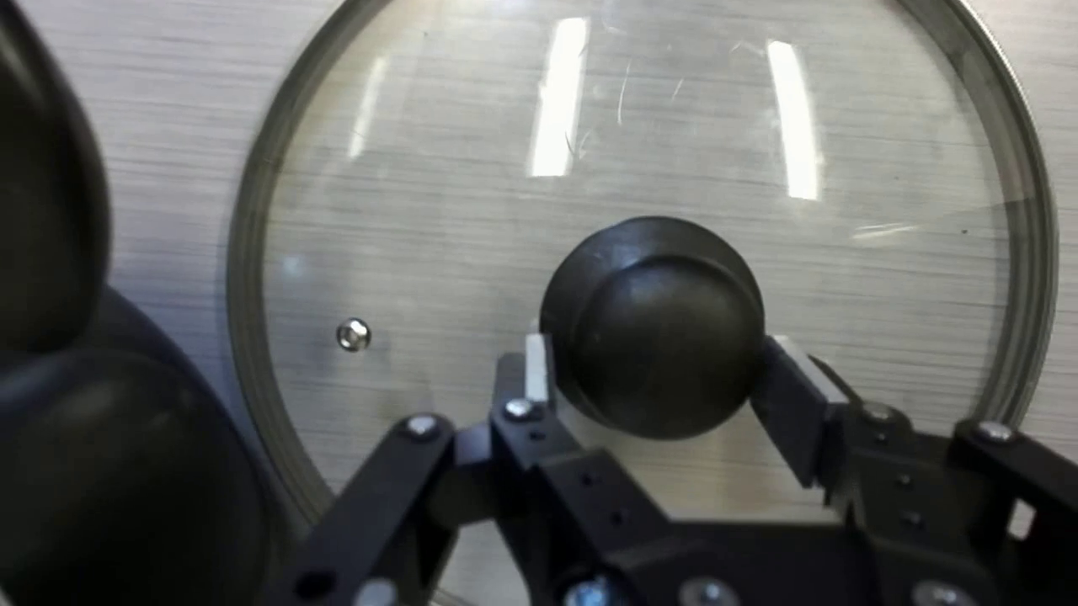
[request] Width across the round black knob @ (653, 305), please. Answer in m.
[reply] ~0.056 metres
